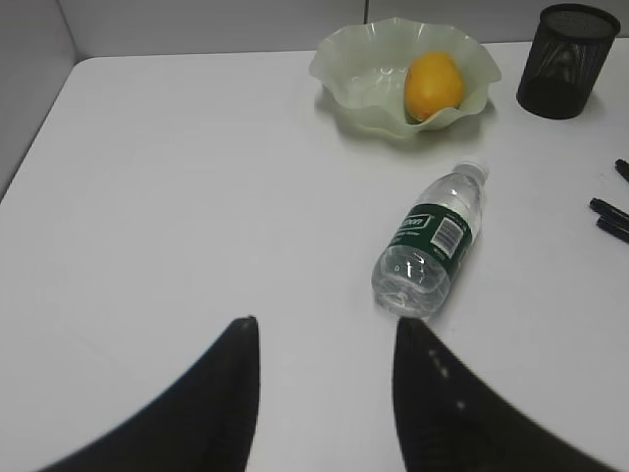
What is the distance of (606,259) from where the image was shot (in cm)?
44.0

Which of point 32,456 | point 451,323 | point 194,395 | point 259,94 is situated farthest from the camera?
point 259,94

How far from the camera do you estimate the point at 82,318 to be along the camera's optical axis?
402mm

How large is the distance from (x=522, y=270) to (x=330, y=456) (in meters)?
0.225

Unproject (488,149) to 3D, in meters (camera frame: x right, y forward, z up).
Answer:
(0.189, 0.543, 0.094)

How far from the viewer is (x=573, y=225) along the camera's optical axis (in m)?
0.467

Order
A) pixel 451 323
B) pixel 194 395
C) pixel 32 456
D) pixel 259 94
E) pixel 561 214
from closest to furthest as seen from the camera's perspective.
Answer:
1. pixel 194 395
2. pixel 32 456
3. pixel 451 323
4. pixel 561 214
5. pixel 259 94

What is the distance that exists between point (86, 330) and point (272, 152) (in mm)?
258

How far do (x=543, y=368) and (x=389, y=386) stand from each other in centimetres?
11.4

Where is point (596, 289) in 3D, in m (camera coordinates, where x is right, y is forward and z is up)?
(0.233, 0.419, -0.044)

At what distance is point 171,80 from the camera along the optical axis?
0.643 m

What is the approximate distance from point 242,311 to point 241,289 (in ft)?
0.073

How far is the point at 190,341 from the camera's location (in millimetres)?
388

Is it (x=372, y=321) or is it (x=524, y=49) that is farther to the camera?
(x=524, y=49)

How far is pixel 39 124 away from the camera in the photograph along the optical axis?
0.571 metres

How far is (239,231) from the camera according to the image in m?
0.465

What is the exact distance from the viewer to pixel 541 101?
574mm

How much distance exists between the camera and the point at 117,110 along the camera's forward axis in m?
0.597

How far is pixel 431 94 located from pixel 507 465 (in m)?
0.517

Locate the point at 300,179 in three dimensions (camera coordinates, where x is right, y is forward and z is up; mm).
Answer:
(-15, 513, 58)

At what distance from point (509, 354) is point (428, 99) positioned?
284 mm

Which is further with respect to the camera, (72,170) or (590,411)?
(72,170)

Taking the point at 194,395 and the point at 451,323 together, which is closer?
the point at 194,395
